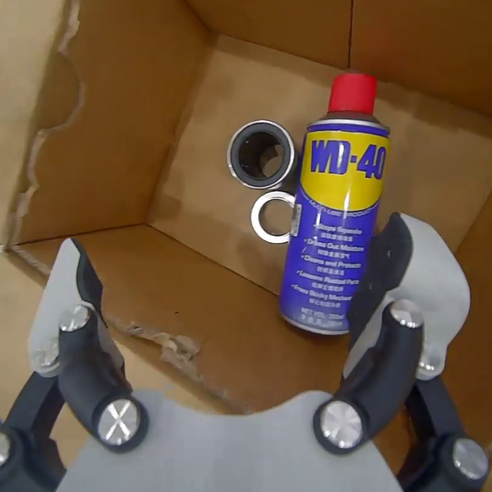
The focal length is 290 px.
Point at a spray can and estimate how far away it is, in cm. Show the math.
Position in the image: (346, 146)
Edges: (317, 332), (357, 74)
Apparent span = √((357 − 317)² + (332 − 74)²) = 261 px
Physical span ≈ 19.3 cm
Depth = focal length × physical span / apparent span = 290 × 19.3 / 261 = 21.4 cm
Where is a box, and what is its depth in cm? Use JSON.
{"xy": [101, 52], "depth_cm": 19.5}
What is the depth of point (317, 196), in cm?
21.1
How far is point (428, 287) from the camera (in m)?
0.072
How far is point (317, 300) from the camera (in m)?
0.218
